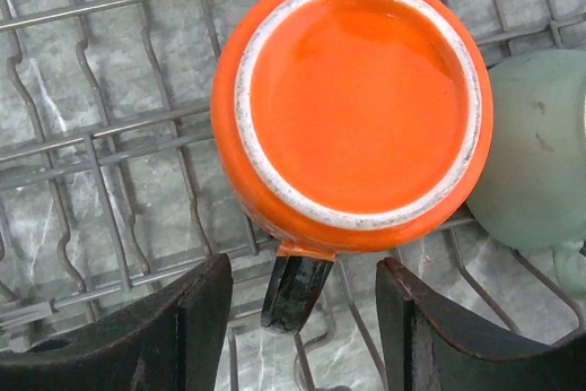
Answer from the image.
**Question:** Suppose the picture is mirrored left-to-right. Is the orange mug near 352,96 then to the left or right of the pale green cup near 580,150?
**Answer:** Right.

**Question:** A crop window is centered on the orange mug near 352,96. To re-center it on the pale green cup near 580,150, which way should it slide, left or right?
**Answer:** Right.

